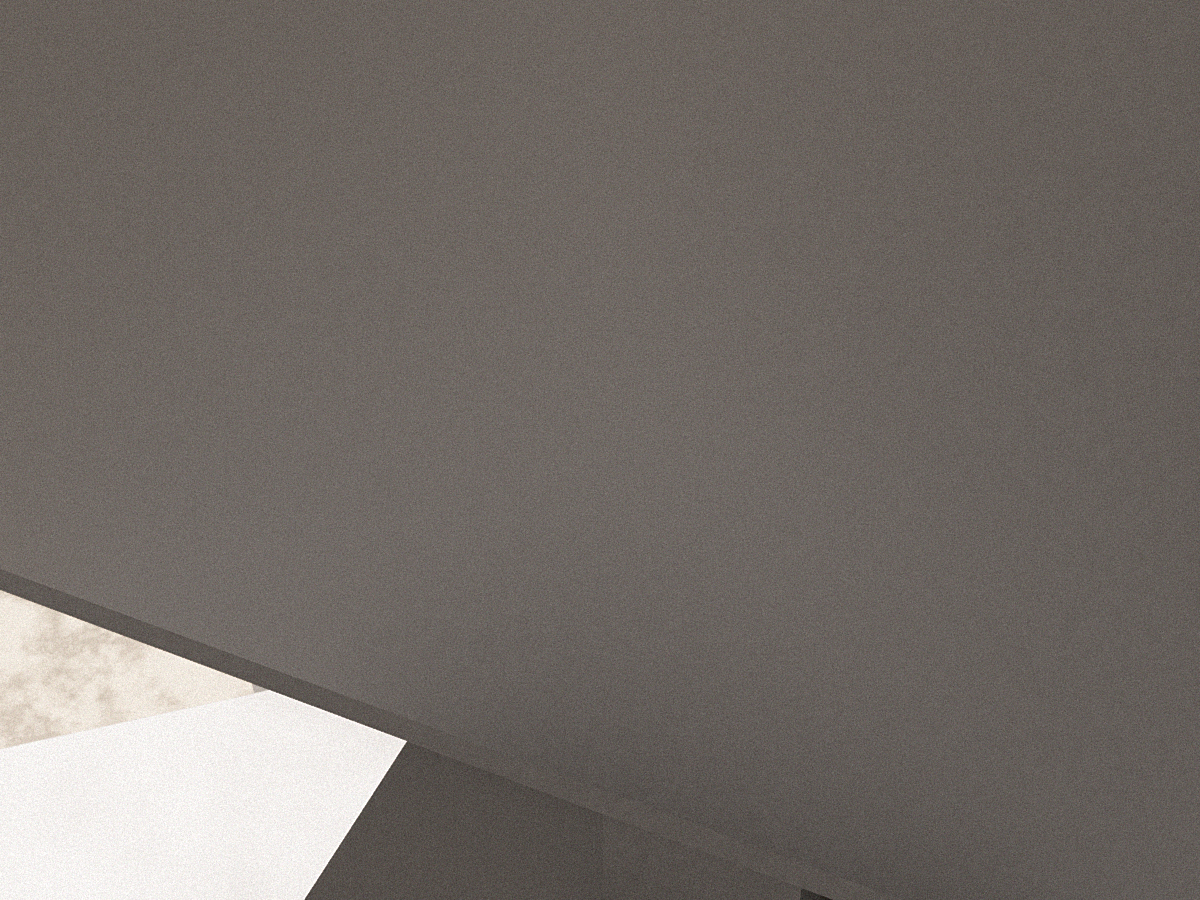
Prompt: Point column 660, row 726 and point column 641, row 75: distance?
A) 8.2 cm
B) 24.8 cm
C) 11.9 cm
D) 17.1 cm
Response: D

Prompt: Looking at this photo, is point column 85, row 627 or point column 641, row 75 farther from where the picture was taken?
A) point column 641, row 75
B) point column 85, row 627
Response: B

Prompt: What's the distance to point column 660, row 726 from the camera position?
A) 13.2 cm
B) 40.5 cm
C) 23.2 cm
D) 70.7 cm
Response: B

Prompt: Where along the depth axis is point column 537, row 495, counting from the camera?
A) 36.9 cm
B) 24.6 cm
Response: A

Prompt: Checking: how far is point column 258, row 556 from my camera right now?
A) 42.9 cm
B) 23.5 cm
Response: A

Prompt: How far is point column 890, row 820 from me, looking through this camera?
A) 18.3 cm
B) 39.1 cm
Response: B

